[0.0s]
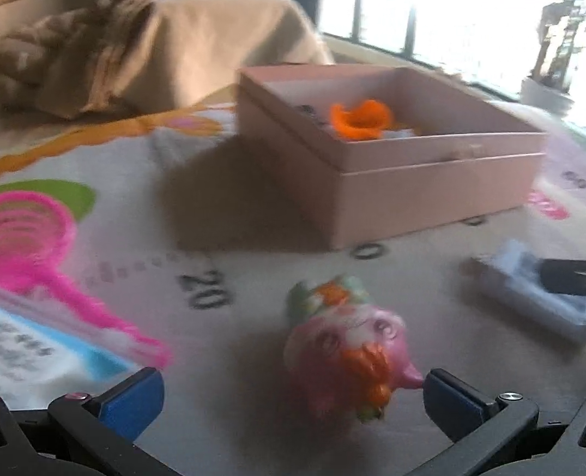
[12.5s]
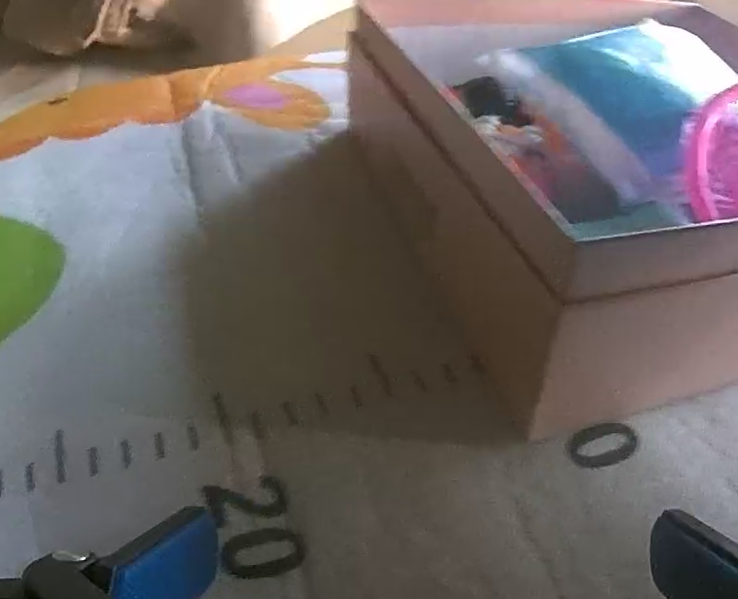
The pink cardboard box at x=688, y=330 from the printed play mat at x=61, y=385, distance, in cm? Around 18.8 centimeters
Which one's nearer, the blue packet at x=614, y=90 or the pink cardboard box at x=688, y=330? The pink cardboard box
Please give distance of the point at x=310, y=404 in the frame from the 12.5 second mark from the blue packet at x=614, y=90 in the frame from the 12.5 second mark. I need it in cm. Around 14.1 centimeters
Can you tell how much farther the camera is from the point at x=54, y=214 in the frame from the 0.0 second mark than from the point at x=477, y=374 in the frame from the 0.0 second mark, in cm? Around 4.4 centimeters
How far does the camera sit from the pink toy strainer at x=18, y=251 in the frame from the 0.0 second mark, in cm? Around 21.2 centimeters
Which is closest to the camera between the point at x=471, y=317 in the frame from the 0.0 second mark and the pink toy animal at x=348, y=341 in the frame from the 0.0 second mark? The pink toy animal at x=348, y=341 in the frame from the 0.0 second mark
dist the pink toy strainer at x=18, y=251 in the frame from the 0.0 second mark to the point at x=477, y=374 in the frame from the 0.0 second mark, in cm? Around 26.7 centimeters
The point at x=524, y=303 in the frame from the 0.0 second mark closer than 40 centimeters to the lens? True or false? True
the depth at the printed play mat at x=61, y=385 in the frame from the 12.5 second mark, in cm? Around 20.2 centimeters
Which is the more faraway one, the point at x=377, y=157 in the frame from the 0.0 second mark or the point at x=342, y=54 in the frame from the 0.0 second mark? The point at x=342, y=54 in the frame from the 0.0 second mark
